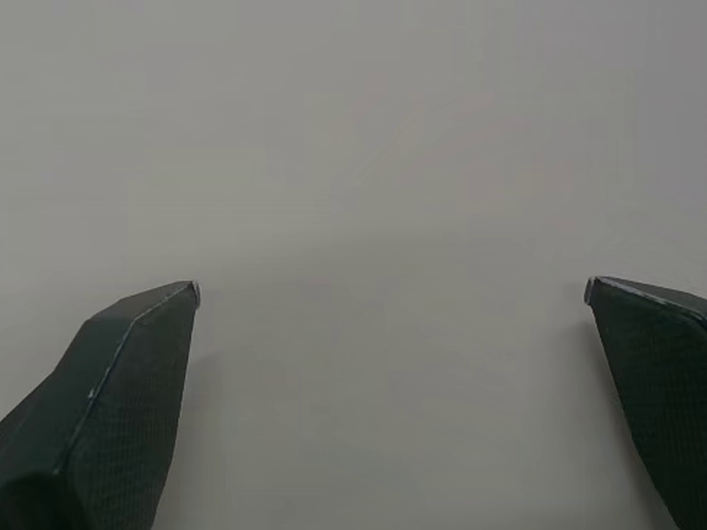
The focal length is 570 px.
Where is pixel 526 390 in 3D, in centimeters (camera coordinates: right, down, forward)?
(3.1, 2.2, 10.2)

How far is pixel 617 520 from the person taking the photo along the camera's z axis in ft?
0.295

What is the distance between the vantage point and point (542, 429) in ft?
0.323

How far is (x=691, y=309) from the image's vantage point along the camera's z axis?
0.076 metres

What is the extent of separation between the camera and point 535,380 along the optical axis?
10.3 cm

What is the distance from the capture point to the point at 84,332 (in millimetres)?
71

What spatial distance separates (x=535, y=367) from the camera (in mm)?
105

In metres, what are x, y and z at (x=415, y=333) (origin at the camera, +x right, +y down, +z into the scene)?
(0.011, 0.013, 0.108)

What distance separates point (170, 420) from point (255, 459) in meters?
0.018

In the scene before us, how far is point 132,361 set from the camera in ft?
0.231

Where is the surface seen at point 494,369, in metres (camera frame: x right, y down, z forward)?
(0.025, 0.019, 0.104)

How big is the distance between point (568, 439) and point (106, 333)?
0.247ft

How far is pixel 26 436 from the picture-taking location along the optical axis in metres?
0.058

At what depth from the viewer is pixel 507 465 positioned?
95 mm

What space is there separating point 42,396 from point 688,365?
0.259 ft

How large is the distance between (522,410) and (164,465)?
0.196 feet

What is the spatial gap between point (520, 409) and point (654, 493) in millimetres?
24
